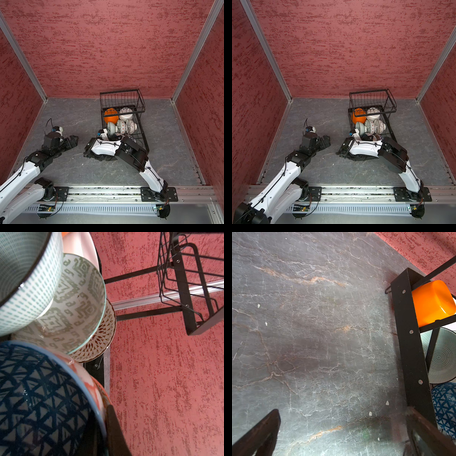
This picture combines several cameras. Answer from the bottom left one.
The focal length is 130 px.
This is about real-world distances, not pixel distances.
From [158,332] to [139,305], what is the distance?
0.186 meters

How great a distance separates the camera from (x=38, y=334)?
15.6cm

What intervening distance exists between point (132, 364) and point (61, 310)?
0.502 metres

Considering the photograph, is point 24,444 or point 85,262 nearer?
point 24,444

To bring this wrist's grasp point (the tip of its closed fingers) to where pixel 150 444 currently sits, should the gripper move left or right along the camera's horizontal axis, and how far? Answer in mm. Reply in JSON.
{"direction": "right", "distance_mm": 154}

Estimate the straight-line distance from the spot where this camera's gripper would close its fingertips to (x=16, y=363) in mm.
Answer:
79

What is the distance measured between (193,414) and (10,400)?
597mm

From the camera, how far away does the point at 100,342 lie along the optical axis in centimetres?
19.4

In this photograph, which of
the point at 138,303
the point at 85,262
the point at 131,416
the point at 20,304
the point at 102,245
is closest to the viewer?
the point at 20,304

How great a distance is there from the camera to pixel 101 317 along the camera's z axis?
4.81 inches

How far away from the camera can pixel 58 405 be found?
0.126 meters

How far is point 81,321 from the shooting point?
17.1 centimetres

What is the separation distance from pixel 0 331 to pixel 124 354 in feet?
1.984

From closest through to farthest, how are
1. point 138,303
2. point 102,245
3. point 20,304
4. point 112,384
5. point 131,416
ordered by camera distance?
point 20,304 < point 102,245 < point 131,416 < point 112,384 < point 138,303

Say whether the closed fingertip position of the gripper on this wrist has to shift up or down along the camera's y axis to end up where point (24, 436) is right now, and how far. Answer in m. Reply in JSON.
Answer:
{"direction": "down", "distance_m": 0.034}

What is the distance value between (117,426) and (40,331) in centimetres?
14.5

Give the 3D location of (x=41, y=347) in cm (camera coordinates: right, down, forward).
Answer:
(-4.2, 0.2, 7.1)

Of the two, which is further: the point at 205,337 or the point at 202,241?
the point at 205,337

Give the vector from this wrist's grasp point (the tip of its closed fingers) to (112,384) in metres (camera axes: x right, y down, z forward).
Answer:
(0.008, 0.137, 0.524)

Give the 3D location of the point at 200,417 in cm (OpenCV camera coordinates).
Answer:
(32.1, 25.3, 50.4)

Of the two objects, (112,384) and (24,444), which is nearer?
(24,444)

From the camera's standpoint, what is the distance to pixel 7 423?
10.8 centimetres

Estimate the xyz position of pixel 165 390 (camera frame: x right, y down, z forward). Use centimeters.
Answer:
(22.1, 18.1, 55.8)

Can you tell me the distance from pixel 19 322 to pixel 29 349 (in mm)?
16

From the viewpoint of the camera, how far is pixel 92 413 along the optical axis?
3.28 inches

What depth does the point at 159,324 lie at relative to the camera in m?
0.661

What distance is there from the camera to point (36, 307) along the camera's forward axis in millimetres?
70
